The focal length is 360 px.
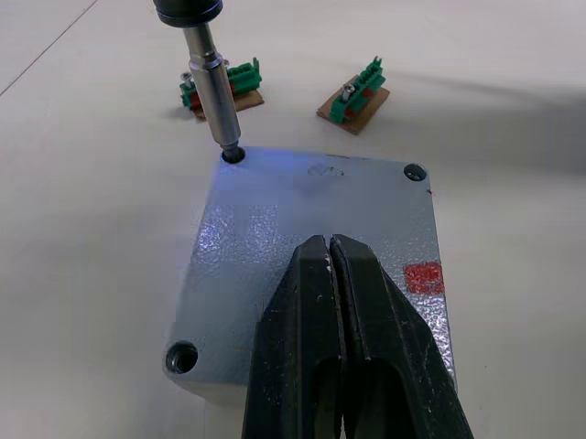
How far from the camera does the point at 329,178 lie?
12.2 centimetres

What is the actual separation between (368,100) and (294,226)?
13.9 cm

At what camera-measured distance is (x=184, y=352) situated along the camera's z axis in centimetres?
9.1

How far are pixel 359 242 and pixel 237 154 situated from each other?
0.060 m

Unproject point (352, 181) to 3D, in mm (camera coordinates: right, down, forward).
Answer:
(19, -12, 121)

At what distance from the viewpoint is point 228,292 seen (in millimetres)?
98

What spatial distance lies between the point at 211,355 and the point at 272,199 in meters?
0.051

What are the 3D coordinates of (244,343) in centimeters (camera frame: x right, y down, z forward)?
(-1.2, 3.1, 8.9)

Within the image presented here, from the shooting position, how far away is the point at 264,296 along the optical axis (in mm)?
96

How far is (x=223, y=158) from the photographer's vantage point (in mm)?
129

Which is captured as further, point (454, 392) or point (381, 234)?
point (381, 234)

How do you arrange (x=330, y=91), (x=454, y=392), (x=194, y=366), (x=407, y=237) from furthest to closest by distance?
(x=330, y=91) → (x=407, y=237) → (x=194, y=366) → (x=454, y=392)

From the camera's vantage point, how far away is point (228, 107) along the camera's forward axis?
0.401ft

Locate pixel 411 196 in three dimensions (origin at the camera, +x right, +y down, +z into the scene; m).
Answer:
(0.039, -0.007, 0.118)

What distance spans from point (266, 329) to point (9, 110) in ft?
0.755

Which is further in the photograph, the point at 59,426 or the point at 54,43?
the point at 54,43

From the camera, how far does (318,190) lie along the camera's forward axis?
0.119 m

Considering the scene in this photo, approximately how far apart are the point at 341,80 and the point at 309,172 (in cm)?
14.2

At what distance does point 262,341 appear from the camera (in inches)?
2.49

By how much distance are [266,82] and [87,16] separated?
0.154 metres

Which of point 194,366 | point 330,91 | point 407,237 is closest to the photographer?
point 194,366

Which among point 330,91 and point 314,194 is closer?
point 314,194

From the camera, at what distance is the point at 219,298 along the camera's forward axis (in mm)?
97
